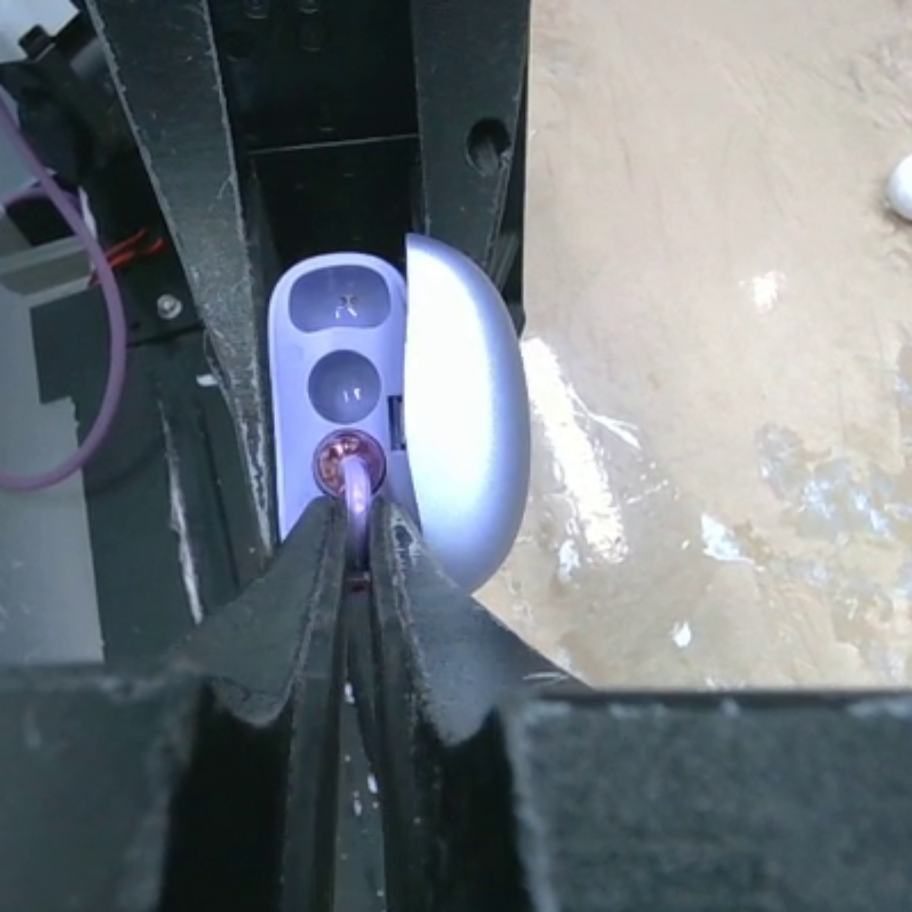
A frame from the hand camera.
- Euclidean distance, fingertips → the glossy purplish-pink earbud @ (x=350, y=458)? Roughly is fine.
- 2 cm
